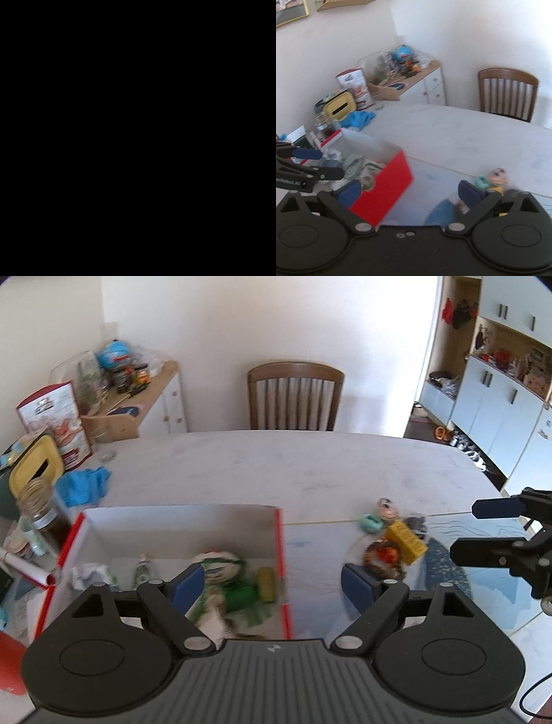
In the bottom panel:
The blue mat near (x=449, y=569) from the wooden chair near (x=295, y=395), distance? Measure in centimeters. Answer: 104.4cm
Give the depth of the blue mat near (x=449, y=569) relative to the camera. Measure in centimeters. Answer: 36.4cm
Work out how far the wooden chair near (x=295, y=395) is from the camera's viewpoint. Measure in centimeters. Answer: 116.1cm
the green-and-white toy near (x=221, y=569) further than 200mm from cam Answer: yes
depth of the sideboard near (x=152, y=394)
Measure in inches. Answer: 31.1in
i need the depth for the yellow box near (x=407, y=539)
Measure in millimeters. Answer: 371mm
